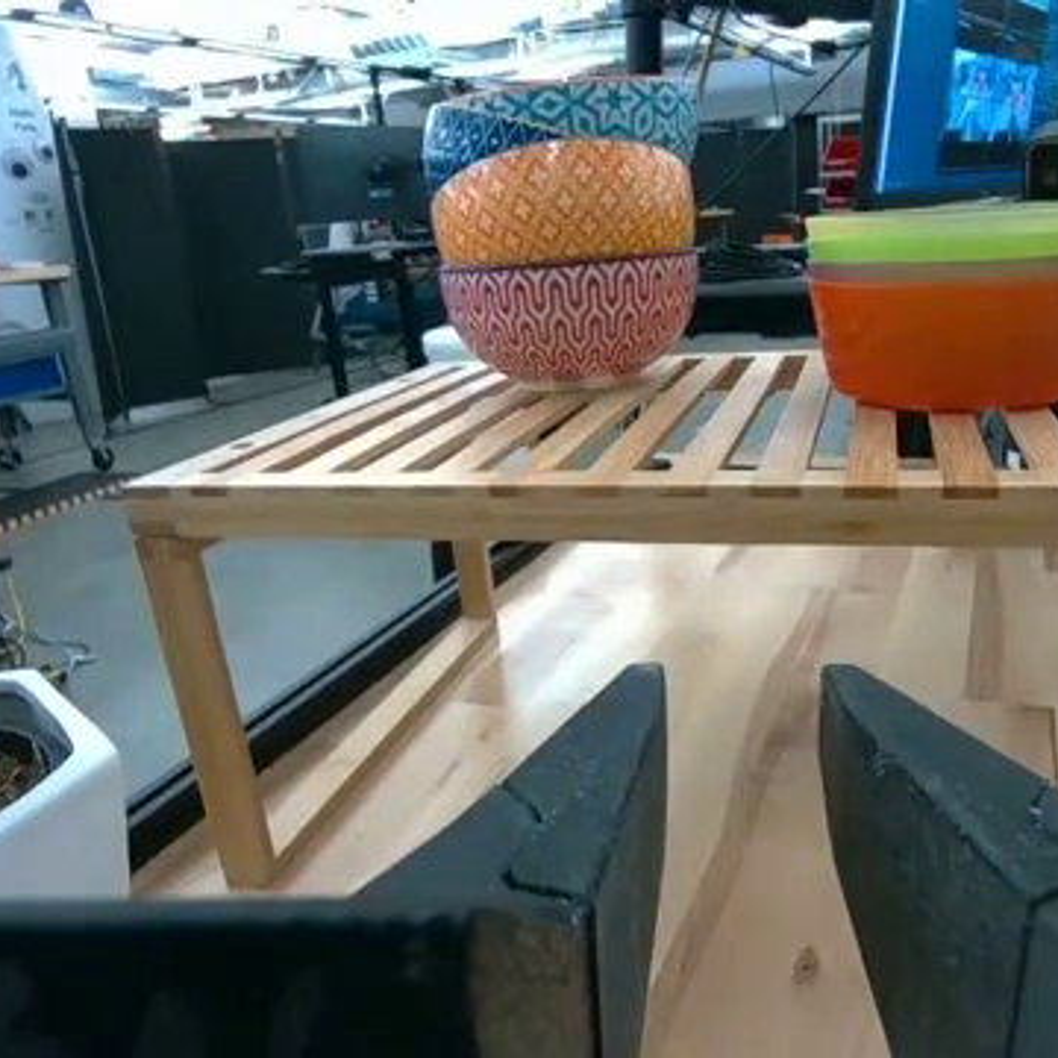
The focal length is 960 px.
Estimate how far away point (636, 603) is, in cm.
62.1
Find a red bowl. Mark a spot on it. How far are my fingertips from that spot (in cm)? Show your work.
Where the fingertips would meet: at (746, 705), depth ≈ 11.0 cm
Red bowl: at (568, 324), depth ≈ 38.8 cm
Ahead = object depth − fingertip depth = 38.8 − 11.0 = 27.8 cm
Right of the fingertips ≈ -4.6 cm
Down from the fingertips ≈ -10.6 cm
Distance = √(ahead² + right² + down²) = √(27.8² + (-4.6)² + (-10.6)²) = 30.1 cm
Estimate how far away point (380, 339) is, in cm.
513.9
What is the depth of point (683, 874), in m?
0.367
